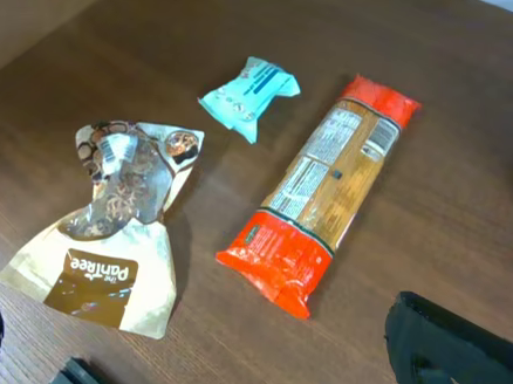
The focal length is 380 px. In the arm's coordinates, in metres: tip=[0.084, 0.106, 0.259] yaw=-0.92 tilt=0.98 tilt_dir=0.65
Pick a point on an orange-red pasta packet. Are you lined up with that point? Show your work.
Orange-red pasta packet: pixel (327, 186)
Where the gripper would land if lowered straight down: (202, 374)
Error right in the picture ≈ 0.127 m
Error up in the picture ≈ 0.171 m
Picture right, in the arm's axes = (cos(yaw), sin(yaw)) = (cos(-0.92), sin(-0.92)) = (0.606, -0.796)
Picture up, in the arm's axes = (-sin(yaw), cos(yaw)) = (0.796, 0.606)
Move = error right · picture right + error up · picture up = 0.127 · (0.606, -0.796) + 0.171 · (0.796, 0.606) = (0.213, 0.003) m
Target = tip + move = (0.084, 0.106) + (0.213, 0.003) = (0.297, 0.109) m
Distance to move = √(0.213² + 0.003²) = 0.213 m
Lined up (within 0.02 m)? 0.213 ≥ 0.02, so no
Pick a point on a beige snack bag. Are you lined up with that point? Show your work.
Beige snack bag: pixel (116, 245)
Where the gripper would land if lowered straight down: (202, 374)
Error right in the picture ≈ -0.082 m
Error up in the picture ≈ 0.107 m
Picture right, in the arm's axes = (cos(yaw), sin(yaw)) = (cos(-0.92), sin(-0.92)) = (0.606, -0.796)
Picture up, in the arm's axes = (-sin(yaw), cos(yaw)) = (0.796, 0.606)
Move = error right · picture right + error up · picture up = -0.082 · (0.606, -0.796) + 0.107 · (0.796, 0.606) = (0.035, 0.130) m
Target = tip + move = (0.084, 0.106) + (0.035, 0.130) = (0.119, 0.236) m
Distance to move = √(0.035² + 0.130²) = 0.135 m
Lined up (within 0.02 m)? 0.135 ≥ 0.02, so no
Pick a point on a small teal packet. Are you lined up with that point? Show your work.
Small teal packet: pixel (247, 94)
Where the gripper would land if lowered straight down: (202, 374)
Error right in the picture ≈ 0.049 m
Error up in the picture ≈ 0.286 m
Picture right, in the arm's axes = (cos(yaw), sin(yaw)) = (cos(-0.92), sin(-0.92)) = (0.606, -0.796)
Picture up, in the arm's axes = (-sin(yaw), cos(yaw)) = (0.796, 0.606)
Move = error right · picture right + error up · picture up = 0.049 · (0.606, -0.796) + 0.286 · (0.796, 0.606) = (0.257, 0.134) m
Target = tip + move = (0.084, 0.106) + (0.257, 0.134) = (0.341, 0.240) m
Distance to move = √(0.257² + 0.134²) = 0.290 m
Lined up (within 0.02 m)? 0.290 ≥ 0.02, so no
